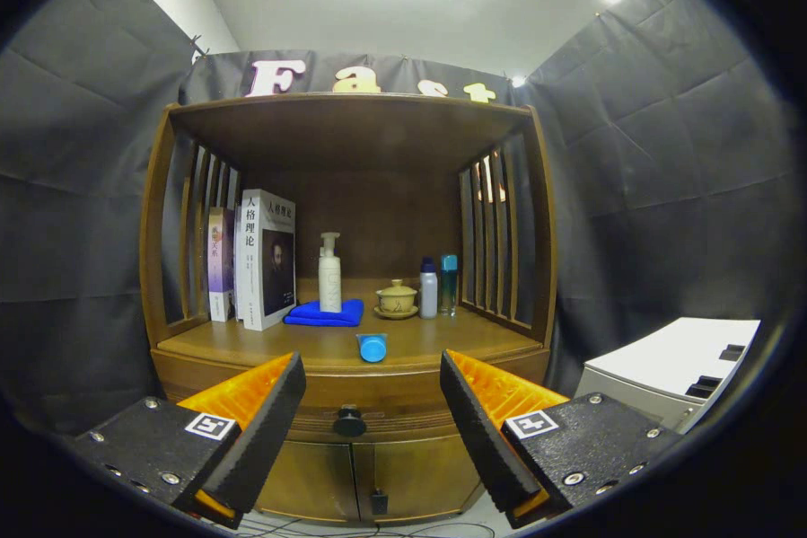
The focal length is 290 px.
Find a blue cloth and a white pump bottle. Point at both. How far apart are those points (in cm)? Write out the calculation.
Blue cloth: pixel (304, 314), depth ≈ 59.8 cm
White pump bottle: pixel (328, 262), depth ≈ 66.3 cm
Gap across the image ≈ 13.2 cm
Depth gap = 66.3 − 59.8 = 6.5 cm
Distance = √(gap across the image² + depth gap²) = √(13.2² + 6.5²) = 14.7 cm
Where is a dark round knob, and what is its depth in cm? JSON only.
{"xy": [348, 424], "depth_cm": 32.1}
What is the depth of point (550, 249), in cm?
37.7
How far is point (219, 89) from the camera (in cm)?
114.7
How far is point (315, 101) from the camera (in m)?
0.42
